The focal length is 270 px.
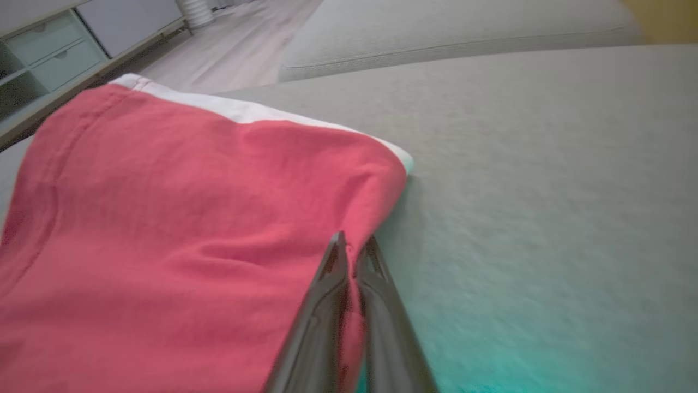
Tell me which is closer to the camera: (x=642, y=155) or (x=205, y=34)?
(x=642, y=155)

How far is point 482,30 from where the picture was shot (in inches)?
13.84

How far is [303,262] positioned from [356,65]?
0.381 meters

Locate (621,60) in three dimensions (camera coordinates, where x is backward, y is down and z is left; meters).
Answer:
(-0.186, -0.116, -0.200)

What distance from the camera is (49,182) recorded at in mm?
110

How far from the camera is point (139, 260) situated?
0.101m

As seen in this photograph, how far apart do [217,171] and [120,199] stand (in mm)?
40

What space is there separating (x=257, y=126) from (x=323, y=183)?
4.3 cm

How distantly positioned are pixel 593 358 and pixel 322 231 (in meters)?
0.094

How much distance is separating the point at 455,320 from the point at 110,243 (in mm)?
134

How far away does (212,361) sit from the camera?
83mm

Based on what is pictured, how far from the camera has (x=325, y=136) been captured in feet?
0.371

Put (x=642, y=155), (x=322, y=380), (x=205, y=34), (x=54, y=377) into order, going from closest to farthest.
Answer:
(x=322, y=380) < (x=54, y=377) < (x=642, y=155) < (x=205, y=34)

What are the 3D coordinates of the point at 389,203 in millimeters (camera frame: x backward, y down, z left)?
(-103, -6, -15)

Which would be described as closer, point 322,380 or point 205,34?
point 322,380

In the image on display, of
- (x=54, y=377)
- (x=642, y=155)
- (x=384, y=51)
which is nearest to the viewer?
(x=54, y=377)

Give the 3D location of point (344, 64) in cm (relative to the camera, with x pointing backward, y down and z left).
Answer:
(-39.7, -22.9, 0.8)

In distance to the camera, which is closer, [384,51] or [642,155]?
[642,155]

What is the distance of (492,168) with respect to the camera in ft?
0.417

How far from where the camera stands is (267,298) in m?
0.090

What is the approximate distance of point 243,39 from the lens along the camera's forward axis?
1.928 meters

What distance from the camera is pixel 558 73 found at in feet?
0.598

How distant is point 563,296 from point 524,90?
145 millimetres
